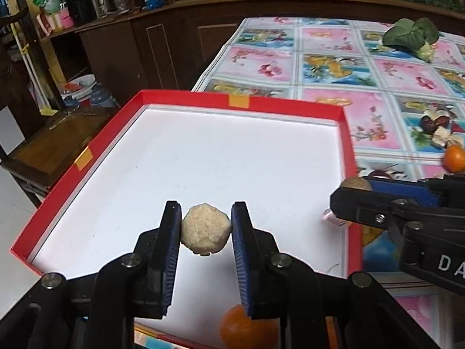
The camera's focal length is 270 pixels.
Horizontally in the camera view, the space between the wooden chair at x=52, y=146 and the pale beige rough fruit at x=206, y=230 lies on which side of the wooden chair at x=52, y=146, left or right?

right

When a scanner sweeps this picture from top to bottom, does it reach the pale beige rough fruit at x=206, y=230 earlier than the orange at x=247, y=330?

yes

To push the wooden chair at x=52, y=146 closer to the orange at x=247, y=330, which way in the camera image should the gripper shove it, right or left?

right

